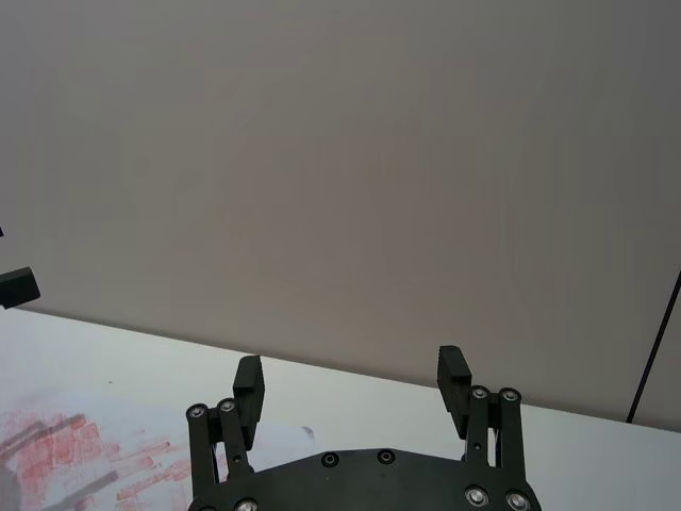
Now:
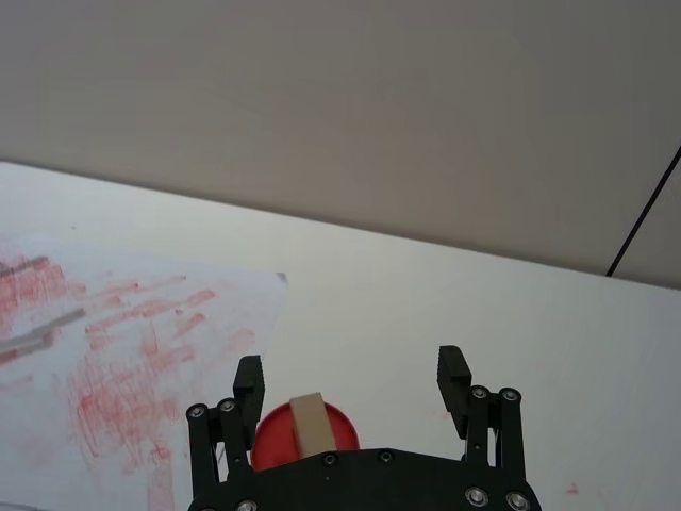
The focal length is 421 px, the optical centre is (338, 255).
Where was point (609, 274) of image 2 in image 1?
[628, 420]
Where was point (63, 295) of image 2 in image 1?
[97, 456]
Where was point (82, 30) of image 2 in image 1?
[139, 211]
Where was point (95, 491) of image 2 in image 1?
out of view
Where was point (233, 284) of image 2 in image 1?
[261, 441]
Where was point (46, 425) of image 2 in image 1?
out of view
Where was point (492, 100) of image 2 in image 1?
[493, 265]
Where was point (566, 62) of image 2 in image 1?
[553, 235]
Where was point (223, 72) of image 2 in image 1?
[257, 243]
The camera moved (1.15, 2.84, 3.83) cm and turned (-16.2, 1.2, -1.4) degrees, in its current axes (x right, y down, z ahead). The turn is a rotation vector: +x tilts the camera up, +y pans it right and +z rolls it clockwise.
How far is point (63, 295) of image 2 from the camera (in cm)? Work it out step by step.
In image 1: (97, 456)
Lens distortion: small
With the camera's turn undone = (97, 456) rotated by (16.2, -1.2, 1.4) degrees = (103, 320)
Shift in x = 103 - 63 = 40 px
Pixels from centre = 103 - 338 = -235 px
Depth = (focal length · move right - pixels from centre · move ahead) / shift = (421 · 1.15 - (-235) · 3.83) / 40 = (484.15 - (-900.05)) / 40 = 1384.2 / 40 = 34.6 cm
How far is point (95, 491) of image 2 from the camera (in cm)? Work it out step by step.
In image 1: out of view, so can't triangulate
Depth by eye ≈ 22.8 cm
